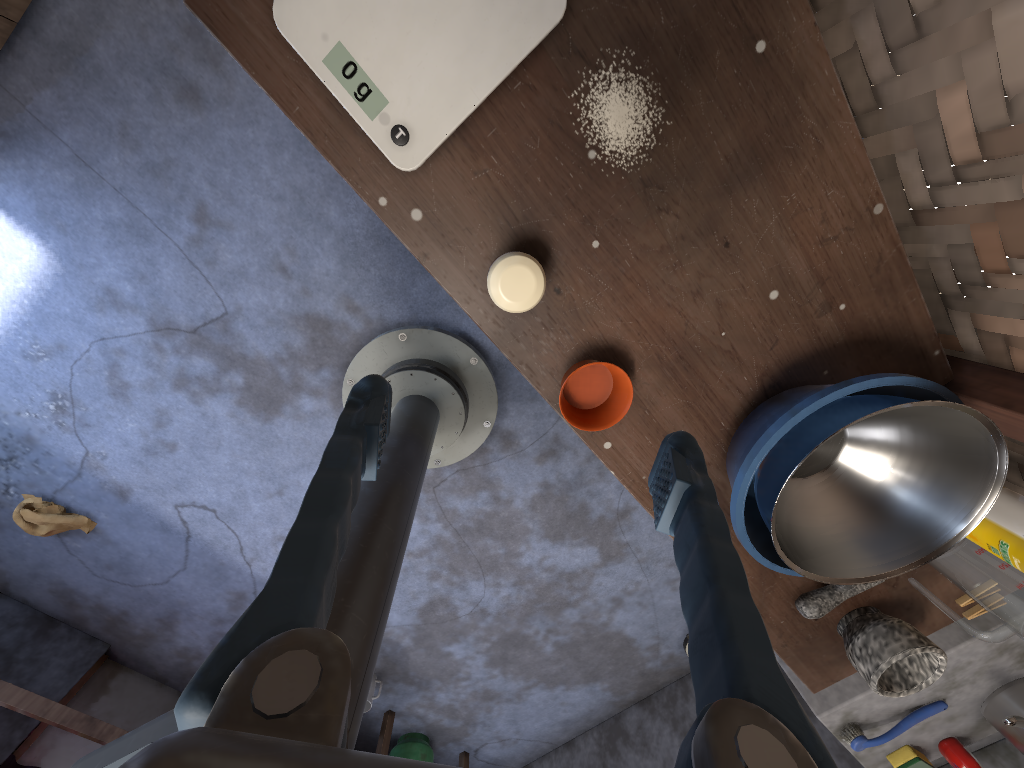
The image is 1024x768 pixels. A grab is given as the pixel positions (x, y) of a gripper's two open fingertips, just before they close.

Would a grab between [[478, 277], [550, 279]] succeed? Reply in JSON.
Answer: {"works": true}

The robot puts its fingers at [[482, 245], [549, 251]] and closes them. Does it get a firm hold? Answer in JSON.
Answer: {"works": false, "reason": "slips"}

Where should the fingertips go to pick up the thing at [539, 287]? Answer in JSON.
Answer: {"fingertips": [[485, 304], [544, 256]]}

